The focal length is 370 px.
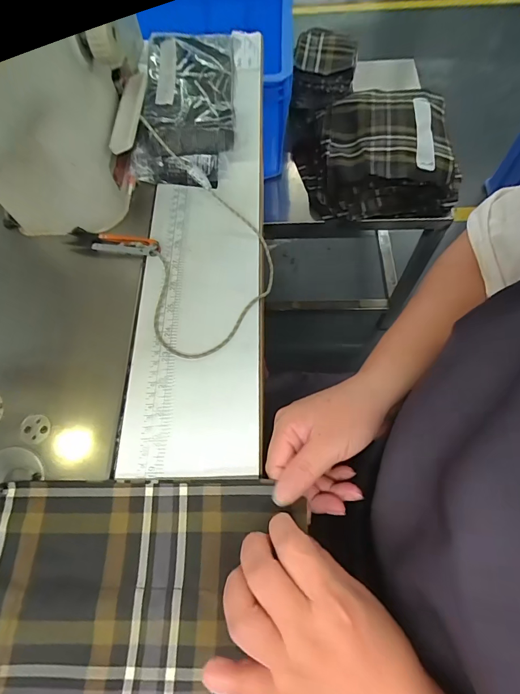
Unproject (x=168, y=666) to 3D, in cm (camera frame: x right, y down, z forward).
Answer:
(-6.1, 21.2, 24.9)

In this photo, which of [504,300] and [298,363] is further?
[298,363]

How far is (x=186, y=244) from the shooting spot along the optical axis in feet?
1.295

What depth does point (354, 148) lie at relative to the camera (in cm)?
66.4

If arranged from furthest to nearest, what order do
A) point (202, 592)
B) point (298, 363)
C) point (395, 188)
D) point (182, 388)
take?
point (298, 363) > point (395, 188) > point (182, 388) > point (202, 592)

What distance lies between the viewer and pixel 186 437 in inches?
12.42

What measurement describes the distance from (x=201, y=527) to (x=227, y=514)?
2.2cm

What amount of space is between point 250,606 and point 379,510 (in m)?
0.109

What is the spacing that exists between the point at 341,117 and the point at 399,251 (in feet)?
1.085

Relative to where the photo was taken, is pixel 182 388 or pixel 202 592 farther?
pixel 182 388

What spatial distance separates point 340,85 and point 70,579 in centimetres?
83.9

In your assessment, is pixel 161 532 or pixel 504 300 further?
pixel 161 532

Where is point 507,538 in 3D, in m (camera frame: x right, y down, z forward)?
(0.119, 0.092, 0.180)

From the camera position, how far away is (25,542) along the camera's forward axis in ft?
0.930

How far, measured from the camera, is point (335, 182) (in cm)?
67.2

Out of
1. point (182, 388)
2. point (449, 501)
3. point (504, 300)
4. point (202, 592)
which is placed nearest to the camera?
point (449, 501)

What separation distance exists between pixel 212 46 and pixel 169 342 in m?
0.339

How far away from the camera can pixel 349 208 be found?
680 mm

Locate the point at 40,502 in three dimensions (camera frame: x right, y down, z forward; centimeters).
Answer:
(-17.3, 12.3, 29.6)

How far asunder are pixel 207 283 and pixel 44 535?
256mm

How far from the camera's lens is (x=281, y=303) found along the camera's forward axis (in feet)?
3.354

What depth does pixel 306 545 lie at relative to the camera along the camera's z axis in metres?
0.229

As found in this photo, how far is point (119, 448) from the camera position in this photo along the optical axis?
1.034 feet
